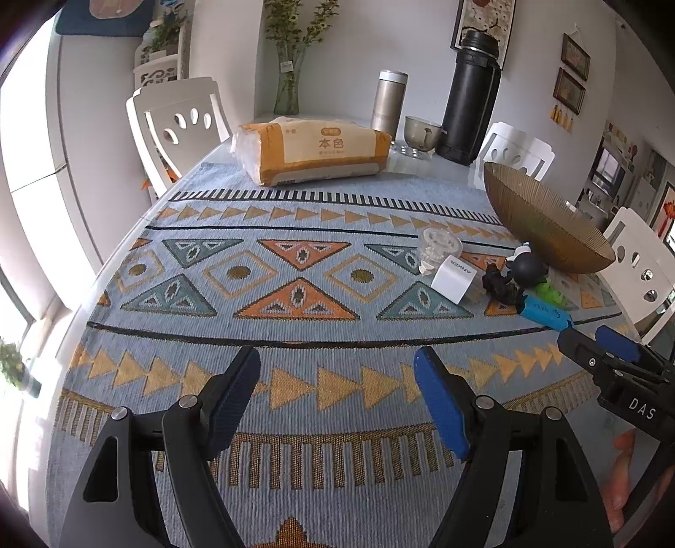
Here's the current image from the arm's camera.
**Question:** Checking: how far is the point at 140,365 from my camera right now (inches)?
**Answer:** Roughly 4.8 in.

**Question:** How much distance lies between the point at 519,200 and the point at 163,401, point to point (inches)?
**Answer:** Around 14.6 in, point to point.

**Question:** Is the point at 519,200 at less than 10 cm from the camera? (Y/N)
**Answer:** N.

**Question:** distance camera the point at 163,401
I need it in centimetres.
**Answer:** It's 11.2 cm away.

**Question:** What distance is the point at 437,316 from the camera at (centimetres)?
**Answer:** Approximately 18.5 cm.

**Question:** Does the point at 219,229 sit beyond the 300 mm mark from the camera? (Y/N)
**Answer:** N.

